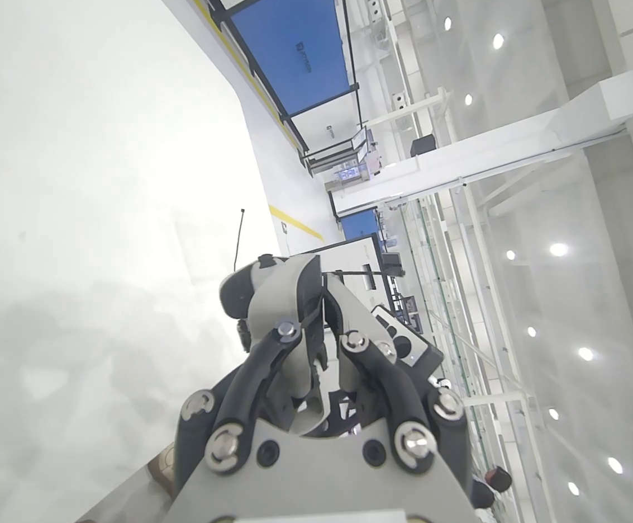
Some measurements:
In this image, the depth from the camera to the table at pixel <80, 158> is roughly 0.2 m.
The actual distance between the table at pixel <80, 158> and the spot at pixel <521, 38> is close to 4.0 m.
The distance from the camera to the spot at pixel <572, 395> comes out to 2.8 m.
